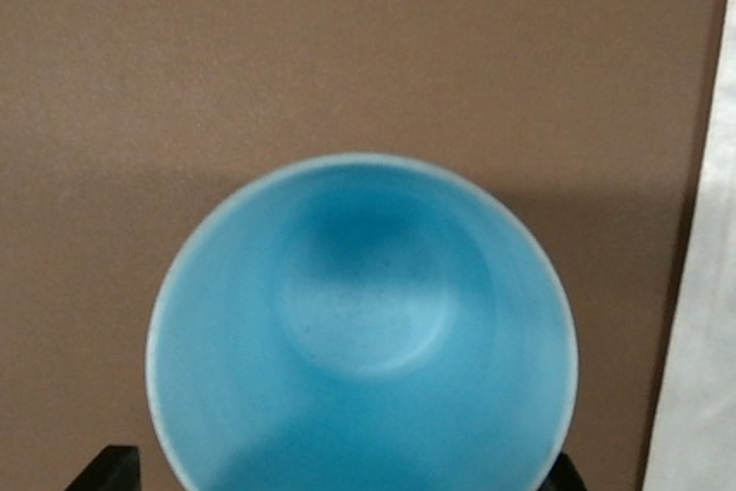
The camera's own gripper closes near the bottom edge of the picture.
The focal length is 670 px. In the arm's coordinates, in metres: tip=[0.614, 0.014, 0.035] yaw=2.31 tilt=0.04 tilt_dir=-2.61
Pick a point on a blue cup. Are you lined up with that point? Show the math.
Blue cup: pixel (364, 347)
Where the gripper would land: (337, 482)
Gap right in the picture ≈ 0.007 m
Gap up in the picture ≈ 0.025 m
Picture right, in the arm's axes = (cos(yaw), sin(yaw)) = (cos(2.31), sin(2.31)) = (-0.674, 0.739)
Picture up, in the arm's axes = (-sin(yaw), cos(yaw)) = (-0.739, -0.674)
Move = gap right × picture right + gap up × picture up = 0.007 × (-0.674, 0.739) + 0.025 × (-0.739, -0.674) = (-0.023, -0.012) m
Goal = tip + move = (0.614, 0.014) + (-0.023, -0.012) = (0.591, 0.002) m
Length of the move = √((-0.023)² + (-0.012)²) = 0.026 m
Lined up (within 0.02 m)? 0.026 ≥ 0.02, so no
